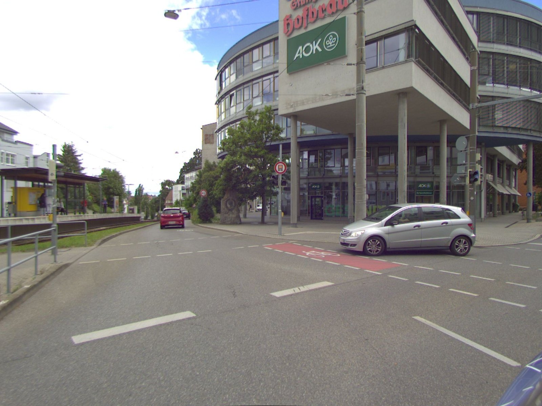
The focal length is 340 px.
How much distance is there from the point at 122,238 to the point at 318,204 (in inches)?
806

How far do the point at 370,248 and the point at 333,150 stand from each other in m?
25.5

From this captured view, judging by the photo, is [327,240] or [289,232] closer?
[327,240]

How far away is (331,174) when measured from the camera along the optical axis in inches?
1240

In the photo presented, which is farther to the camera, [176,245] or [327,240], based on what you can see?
[327,240]

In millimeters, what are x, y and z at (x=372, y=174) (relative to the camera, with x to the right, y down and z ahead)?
(9126, -2476, 30272)

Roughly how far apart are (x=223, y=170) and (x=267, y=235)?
11.7 metres

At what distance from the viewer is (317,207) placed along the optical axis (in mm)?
39106

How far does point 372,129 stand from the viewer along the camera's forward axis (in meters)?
26.1

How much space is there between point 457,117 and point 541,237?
9.63 meters

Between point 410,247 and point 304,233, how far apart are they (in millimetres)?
6248

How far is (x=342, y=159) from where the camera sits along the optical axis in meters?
31.2

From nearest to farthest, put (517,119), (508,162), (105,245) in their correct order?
1. (105,245)
2. (517,119)
3. (508,162)

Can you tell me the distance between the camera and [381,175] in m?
30.3

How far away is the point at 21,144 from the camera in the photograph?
46.2 m

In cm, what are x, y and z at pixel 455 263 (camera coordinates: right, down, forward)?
(481, 150, 884)

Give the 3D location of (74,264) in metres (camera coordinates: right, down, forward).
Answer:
(-4.99, 1.49, 8.48)

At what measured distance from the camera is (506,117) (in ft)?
90.9

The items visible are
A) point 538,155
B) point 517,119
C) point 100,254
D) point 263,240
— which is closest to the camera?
point 100,254

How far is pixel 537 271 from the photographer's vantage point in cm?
772

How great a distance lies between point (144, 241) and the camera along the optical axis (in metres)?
14.0

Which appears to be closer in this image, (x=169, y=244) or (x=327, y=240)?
(x=169, y=244)

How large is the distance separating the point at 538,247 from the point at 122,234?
18.4m
